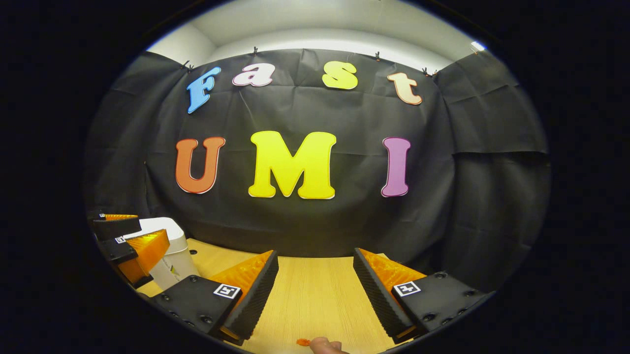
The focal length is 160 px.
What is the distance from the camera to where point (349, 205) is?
0.609m

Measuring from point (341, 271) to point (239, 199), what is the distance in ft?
1.712

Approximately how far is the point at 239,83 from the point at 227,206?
731 mm

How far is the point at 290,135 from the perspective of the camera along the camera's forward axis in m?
0.623

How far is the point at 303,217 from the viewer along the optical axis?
60.2cm

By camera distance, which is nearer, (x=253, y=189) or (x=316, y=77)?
(x=253, y=189)

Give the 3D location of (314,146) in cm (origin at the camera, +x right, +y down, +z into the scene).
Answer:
(-0.4, -15.8, 61.2)

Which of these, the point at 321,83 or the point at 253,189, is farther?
the point at 321,83

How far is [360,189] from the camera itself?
61.4 cm

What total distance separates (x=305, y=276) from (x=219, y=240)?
1.452 feet

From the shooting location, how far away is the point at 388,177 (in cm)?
62.4

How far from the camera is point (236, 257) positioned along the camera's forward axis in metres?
0.550

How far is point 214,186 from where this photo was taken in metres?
0.585

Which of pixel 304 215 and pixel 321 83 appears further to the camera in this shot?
pixel 321 83

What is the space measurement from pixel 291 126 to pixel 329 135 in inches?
6.56

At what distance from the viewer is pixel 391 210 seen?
24.85 inches

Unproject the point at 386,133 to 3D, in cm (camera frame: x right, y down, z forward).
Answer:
(32.0, -24.5, 64.2)

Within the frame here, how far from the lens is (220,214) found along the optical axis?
584 millimetres

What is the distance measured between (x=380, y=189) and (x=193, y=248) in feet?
3.055

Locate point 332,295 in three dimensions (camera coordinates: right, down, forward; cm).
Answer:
(5.4, 40.6, 37.2)

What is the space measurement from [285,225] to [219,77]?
1033 millimetres
